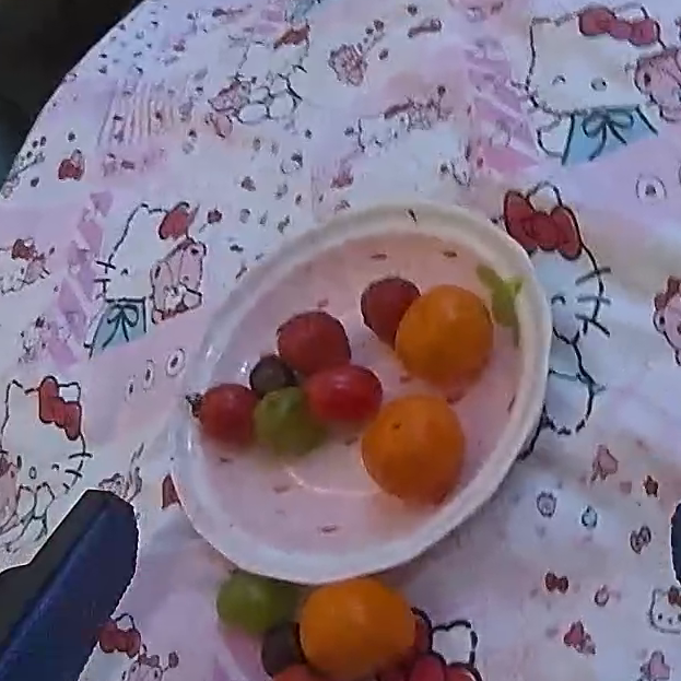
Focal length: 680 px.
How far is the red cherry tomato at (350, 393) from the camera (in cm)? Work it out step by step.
Physical size ≈ 3.4 cm
Endpoints: (309, 404), (382, 386)
Size in the image = √((382 − 309)² + (404 − 386)²) = 75 px
Distance from the camera = focal length × physical size / size in the image = 680 × 3.4 / 75 = 30.8 cm
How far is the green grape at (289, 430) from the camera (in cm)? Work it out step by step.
Physical size ≈ 3.3 cm
Endpoints: (269, 394), (303, 454)
Size in the image = √((303 − 269)² + (454 − 394)²) = 69 px
Distance from the camera = focal length × physical size / size in the image = 680 × 3.3 / 69 = 32.5 cm
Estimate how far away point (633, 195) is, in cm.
29.7
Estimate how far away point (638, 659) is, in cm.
19.4
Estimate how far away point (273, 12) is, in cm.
61.5
